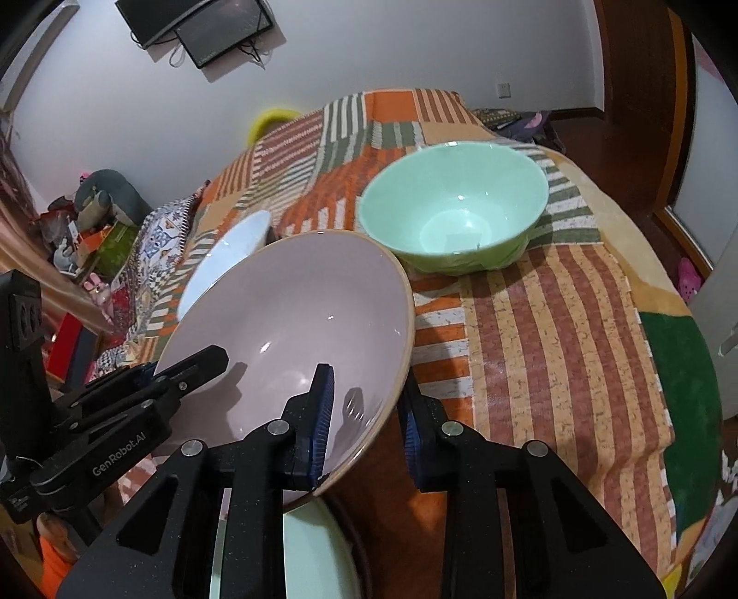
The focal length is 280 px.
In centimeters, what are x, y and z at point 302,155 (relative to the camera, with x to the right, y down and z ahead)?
(-12.3, -31.9, 53.2)

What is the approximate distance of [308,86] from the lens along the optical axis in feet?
3.445

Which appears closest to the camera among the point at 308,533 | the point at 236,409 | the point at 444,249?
the point at 308,533

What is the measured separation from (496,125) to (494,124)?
1.2cm

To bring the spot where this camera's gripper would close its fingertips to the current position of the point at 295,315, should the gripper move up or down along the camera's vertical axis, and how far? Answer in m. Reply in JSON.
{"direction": "up", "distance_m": 0.031}

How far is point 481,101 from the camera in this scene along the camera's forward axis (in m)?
1.177

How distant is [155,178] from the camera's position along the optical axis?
1197 millimetres

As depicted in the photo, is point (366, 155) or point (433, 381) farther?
point (366, 155)

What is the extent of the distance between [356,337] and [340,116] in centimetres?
59.0

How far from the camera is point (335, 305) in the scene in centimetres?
16.0

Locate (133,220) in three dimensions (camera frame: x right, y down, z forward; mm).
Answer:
(-1276, -482, 1163)

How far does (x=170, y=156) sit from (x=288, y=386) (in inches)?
64.65

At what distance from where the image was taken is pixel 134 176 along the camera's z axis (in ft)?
3.716

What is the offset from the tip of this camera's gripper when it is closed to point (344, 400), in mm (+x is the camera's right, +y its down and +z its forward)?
(-9, 11, 9)

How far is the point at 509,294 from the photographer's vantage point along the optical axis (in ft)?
0.558

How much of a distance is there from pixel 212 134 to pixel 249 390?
1.512 meters

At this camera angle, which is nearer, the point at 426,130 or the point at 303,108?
the point at 426,130

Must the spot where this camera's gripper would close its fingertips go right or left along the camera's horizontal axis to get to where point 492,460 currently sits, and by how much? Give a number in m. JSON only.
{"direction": "right", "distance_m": 0.033}

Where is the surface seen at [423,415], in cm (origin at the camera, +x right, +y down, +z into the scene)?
(2.0, 3.4, 8.3)

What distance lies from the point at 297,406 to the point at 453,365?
108mm

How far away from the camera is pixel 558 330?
0.141 metres

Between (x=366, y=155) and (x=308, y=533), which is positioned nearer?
(x=308, y=533)

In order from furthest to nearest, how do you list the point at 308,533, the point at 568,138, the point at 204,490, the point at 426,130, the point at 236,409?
the point at 568,138
the point at 426,130
the point at 236,409
the point at 308,533
the point at 204,490

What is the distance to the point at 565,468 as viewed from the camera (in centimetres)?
5.1

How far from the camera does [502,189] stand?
0.198 metres

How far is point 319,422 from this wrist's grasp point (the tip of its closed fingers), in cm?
4.9

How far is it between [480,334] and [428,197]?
0.139m
